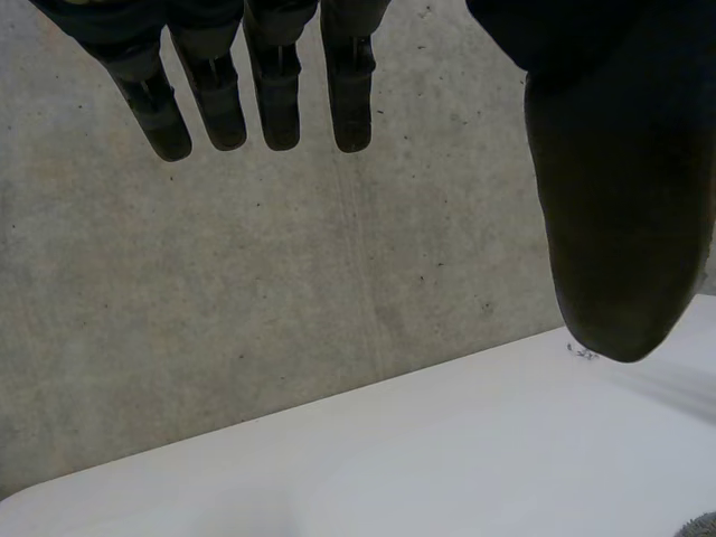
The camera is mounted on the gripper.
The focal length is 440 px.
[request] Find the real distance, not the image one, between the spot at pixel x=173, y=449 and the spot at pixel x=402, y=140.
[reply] 57.9 centimetres
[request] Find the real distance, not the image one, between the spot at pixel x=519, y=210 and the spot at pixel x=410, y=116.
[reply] 25.7 centimetres
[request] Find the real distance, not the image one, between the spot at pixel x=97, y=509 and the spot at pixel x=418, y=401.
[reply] 42.5 centimetres
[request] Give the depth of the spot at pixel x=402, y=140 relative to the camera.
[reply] 70.2 centimetres
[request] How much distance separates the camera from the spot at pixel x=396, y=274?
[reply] 72.2 centimetres
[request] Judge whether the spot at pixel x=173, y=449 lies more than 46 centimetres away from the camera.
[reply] Yep
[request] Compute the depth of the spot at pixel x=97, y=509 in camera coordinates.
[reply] 50.6 centimetres
